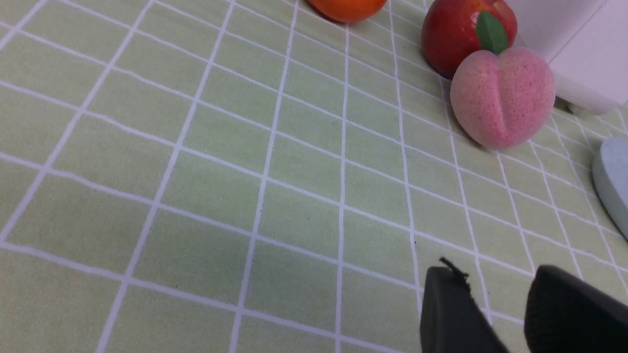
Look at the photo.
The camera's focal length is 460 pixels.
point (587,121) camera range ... 21.1 inches
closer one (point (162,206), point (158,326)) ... point (158,326)
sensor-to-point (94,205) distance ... 7.9 inches
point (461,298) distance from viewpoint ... 3.9 inches
